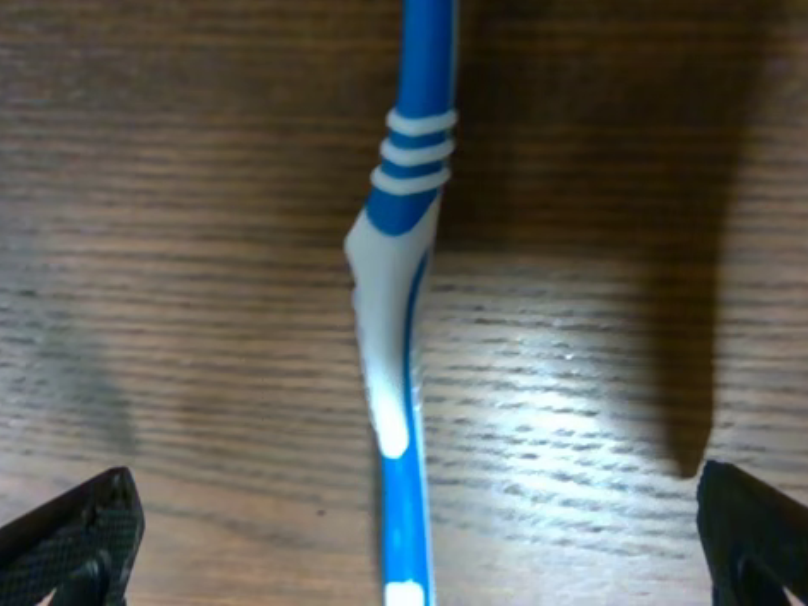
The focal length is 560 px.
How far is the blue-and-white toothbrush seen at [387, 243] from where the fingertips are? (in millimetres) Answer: 48 mm
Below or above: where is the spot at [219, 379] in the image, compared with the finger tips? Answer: above
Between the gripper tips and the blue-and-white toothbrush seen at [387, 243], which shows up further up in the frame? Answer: the blue-and-white toothbrush seen at [387, 243]
